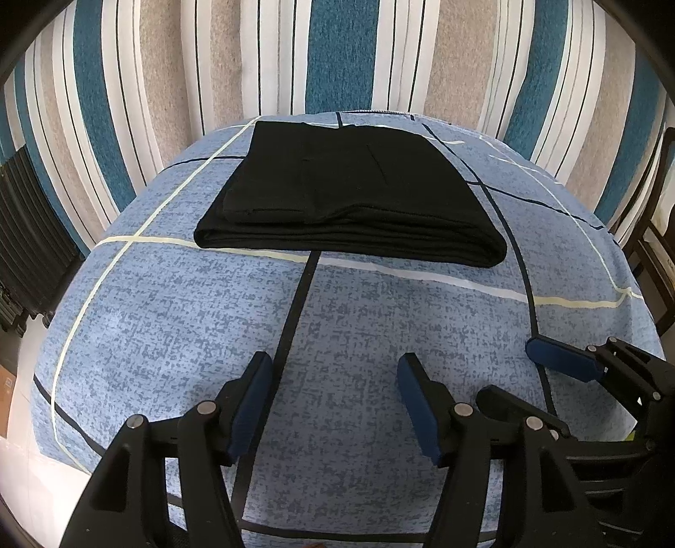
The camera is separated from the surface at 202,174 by 24 cm.
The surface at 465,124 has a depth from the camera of 43 cm.
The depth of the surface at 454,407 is 7 cm.
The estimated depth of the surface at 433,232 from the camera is 15 cm.
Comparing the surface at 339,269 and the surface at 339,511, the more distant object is the surface at 339,269.
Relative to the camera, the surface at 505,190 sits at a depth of 25 cm.
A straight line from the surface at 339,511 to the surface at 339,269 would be 13 cm long.
